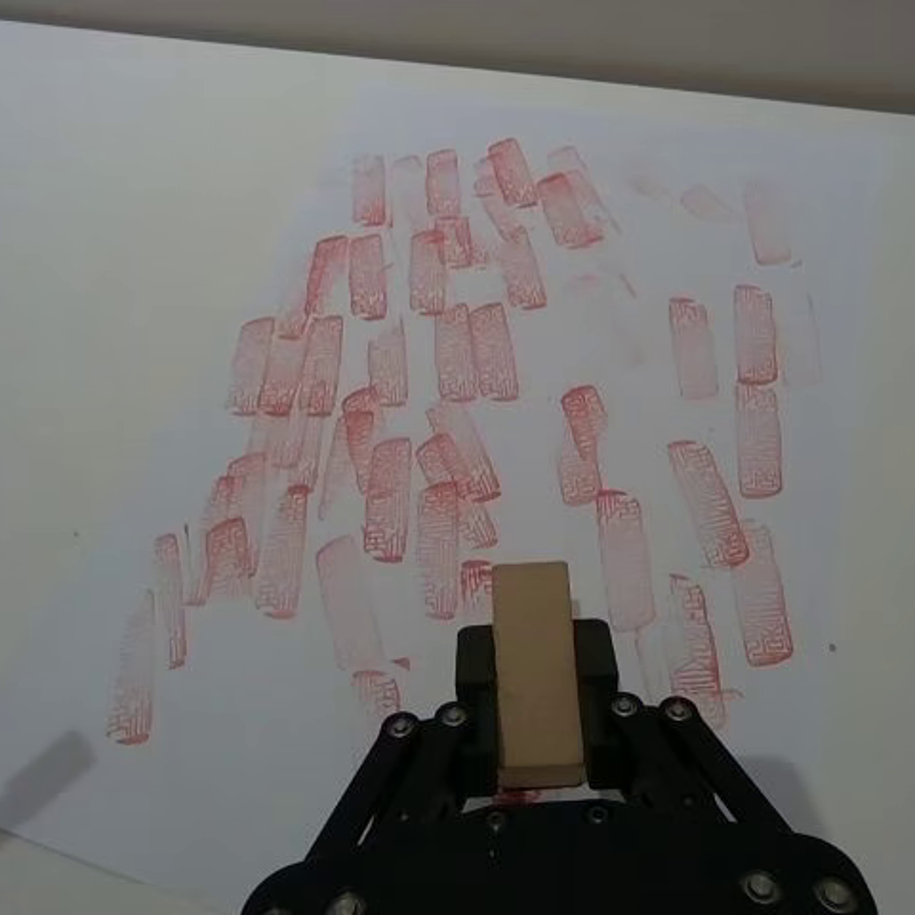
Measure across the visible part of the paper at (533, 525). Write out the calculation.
Real span ≈ 19.1 cm
Edge pixels: (135, 481), (833, 558)
Span in pixels = √((833 − 135)² + (558 − 481)²) = 702 px
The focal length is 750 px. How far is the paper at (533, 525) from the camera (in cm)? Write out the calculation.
Depth = focal length × real span / span in pixels = 750 × 19.1 / 702 = 20.4 cm
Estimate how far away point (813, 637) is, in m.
0.18
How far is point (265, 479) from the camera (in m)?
0.21
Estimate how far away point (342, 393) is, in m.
0.22
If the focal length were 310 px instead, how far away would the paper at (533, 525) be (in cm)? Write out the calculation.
Depth = focal length × real span / span in pixels = 310 × 19.1 / 702 = 8.4 cm
